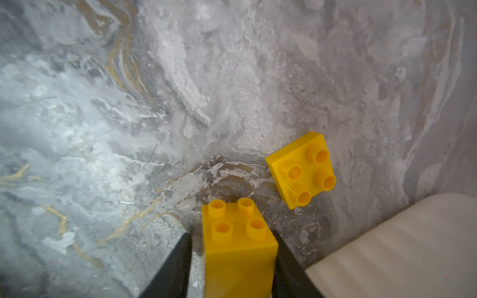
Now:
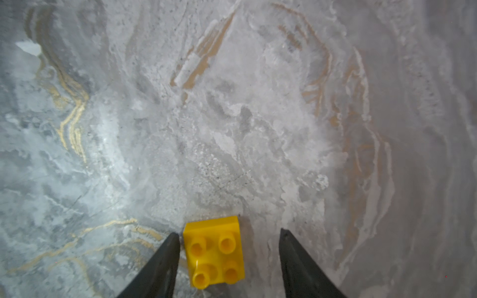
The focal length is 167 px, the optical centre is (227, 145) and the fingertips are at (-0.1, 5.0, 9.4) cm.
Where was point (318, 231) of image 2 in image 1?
[393, 126]
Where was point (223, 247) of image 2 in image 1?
[318, 159]
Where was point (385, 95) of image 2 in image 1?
out of view
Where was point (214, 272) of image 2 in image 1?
[313, 185]
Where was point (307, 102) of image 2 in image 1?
out of view
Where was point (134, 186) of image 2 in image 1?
[215, 120]
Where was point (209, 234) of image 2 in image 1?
[302, 152]
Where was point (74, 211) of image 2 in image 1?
[154, 164]
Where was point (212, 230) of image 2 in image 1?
[304, 148]
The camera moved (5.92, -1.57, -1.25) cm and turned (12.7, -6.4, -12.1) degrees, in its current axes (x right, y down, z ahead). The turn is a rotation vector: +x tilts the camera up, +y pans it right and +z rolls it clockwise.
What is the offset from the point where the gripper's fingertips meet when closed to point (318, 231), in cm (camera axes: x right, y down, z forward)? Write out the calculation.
Match in image 1: (393, 126)
Lens distortion: small
Without the rotation = (393, 126) rotated by (-12.7, 6.4, 12.1) degrees = (436, 206)
Disparity in x = 436 - 318 = 118 px
Pixels from centre = 436 - 227 = 209 px
Depth = (focal length * move right - pixels from centre * move ahead) / disparity = (167 * 5.92 - 209 * (-1.25)) / 118 = (988.64 - (-261.25)) / 118 = 1249.89 / 118 = 10.6 cm
Right of the camera: about 5.8 cm
Down from the camera: about 5.1 cm
Offset = (right, down, depth) - fingertips = (5.8, 5.1, 10.6) - (-0.1, 5.0, 9.4) = (5.9, 0.1, 1.2) cm
Between the fingers? no
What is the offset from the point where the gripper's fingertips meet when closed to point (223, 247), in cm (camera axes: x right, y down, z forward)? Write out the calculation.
Match in image 1: (318, 159)
Lens distortion: small
Without the rotation = (318, 159) rotated by (-12.7, 6.4, 12.1) degrees = (340, 224)
Disparity in x = 340 - 223 = 117 px
Pixels from centre = 340 - 227 = 113 px
Depth = (focal length * move right - pixels from centre * move ahead) / disparity = (167 * 5.92 - 113 * (-1.25)) / 117 = (988.64 - (-141.25)) / 117 = 1129.89 / 117 = 9.7 cm
Right of the camera: about -0.2 cm
Down from the camera: about 5.5 cm
Offset = (right, down, depth) - fingertips = (-0.2, 5.5, 9.7) - (-0.1, 5.0, 9.4) = (-0.1, 0.5, 0.3) cm
Between the fingers? yes
